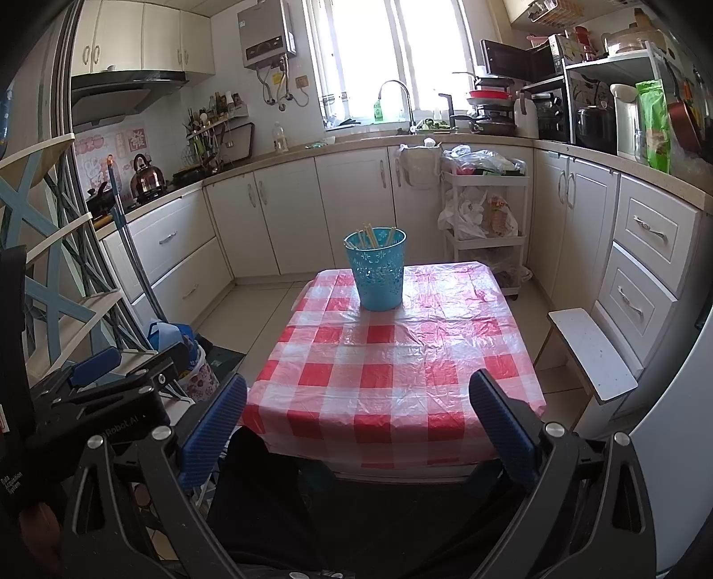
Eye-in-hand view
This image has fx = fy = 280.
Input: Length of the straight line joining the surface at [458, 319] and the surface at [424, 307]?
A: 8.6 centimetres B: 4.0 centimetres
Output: A
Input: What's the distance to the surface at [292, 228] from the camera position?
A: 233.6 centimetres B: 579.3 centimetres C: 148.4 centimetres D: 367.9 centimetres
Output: C
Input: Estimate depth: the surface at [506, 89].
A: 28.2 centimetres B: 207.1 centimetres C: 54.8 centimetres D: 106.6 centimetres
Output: D
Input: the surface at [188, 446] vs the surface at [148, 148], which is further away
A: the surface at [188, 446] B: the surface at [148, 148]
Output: B
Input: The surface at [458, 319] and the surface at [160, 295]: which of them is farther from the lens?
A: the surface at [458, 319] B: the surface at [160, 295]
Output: B
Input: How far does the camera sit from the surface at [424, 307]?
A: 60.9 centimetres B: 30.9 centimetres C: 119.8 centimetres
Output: A
